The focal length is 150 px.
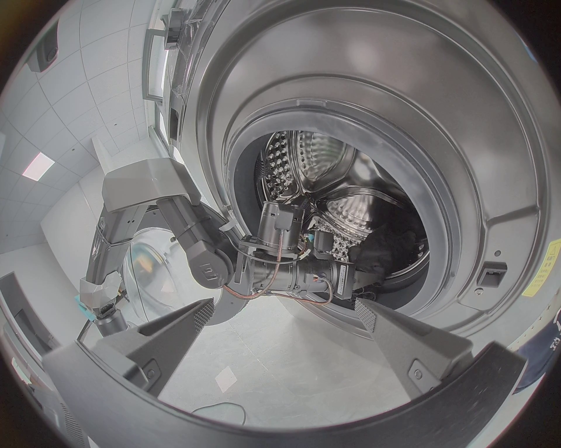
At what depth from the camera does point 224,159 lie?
0.190 metres

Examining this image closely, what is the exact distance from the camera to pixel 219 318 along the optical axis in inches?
15.73

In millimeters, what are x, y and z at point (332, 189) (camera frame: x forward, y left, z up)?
(447, -160, 105)

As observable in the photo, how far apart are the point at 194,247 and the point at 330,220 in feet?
1.453

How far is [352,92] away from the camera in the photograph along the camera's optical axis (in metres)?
0.062

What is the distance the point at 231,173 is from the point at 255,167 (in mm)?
52

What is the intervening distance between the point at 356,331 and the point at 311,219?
38.0 centimetres

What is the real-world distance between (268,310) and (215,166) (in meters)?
0.689

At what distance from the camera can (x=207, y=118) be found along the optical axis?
0.516 feet

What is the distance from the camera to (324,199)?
19.74 inches

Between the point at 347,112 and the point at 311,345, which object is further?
the point at 311,345

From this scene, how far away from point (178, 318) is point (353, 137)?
13.8cm

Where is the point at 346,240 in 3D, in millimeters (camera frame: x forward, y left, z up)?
(469, -216, -55)

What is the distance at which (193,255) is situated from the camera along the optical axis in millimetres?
169

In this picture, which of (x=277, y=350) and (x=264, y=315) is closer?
(x=277, y=350)

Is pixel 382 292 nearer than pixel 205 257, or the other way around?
pixel 205 257

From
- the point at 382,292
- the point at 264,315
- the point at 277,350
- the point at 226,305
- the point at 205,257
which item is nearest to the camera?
the point at 205,257

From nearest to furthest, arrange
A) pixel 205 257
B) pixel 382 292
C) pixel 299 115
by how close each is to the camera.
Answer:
1. pixel 299 115
2. pixel 205 257
3. pixel 382 292

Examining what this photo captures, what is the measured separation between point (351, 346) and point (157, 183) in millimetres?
560

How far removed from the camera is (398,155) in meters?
0.064

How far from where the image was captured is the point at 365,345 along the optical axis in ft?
0.840

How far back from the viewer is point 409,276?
0.558 feet

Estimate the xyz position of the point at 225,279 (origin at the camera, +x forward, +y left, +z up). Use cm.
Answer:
(17.8, 6.9, -7.1)
